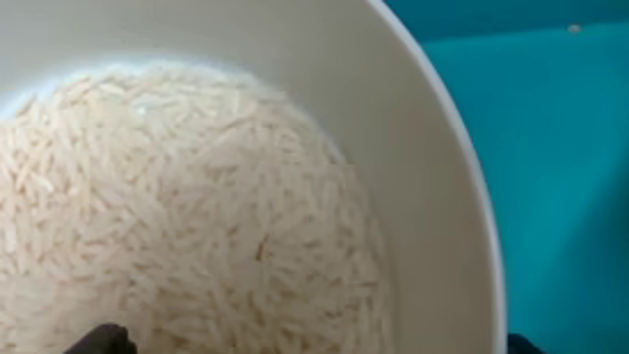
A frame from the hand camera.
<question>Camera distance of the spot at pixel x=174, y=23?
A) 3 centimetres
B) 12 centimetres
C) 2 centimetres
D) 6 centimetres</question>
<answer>B)</answer>
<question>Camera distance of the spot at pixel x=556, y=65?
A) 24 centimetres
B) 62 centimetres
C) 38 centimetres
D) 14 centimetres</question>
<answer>D)</answer>
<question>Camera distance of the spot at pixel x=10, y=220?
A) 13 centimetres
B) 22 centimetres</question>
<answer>A)</answer>
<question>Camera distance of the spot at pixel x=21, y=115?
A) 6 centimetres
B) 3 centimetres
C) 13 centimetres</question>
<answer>C)</answer>
